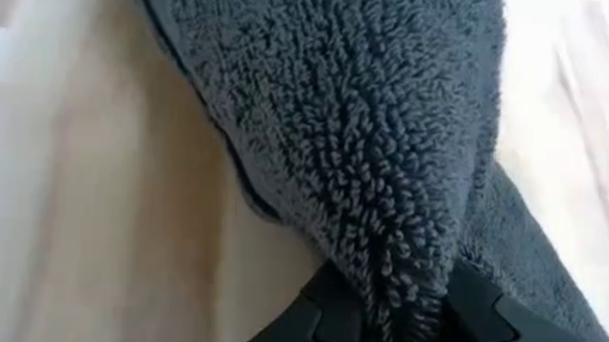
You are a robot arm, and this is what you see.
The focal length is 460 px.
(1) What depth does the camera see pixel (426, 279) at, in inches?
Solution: 2.9 inches
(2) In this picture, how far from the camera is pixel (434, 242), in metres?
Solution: 0.076 metres
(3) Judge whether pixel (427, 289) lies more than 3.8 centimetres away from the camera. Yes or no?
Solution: yes
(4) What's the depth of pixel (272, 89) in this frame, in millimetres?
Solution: 100 millimetres
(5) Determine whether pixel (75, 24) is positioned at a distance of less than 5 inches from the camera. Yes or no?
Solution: no
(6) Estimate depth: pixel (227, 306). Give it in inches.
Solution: 6.6 inches
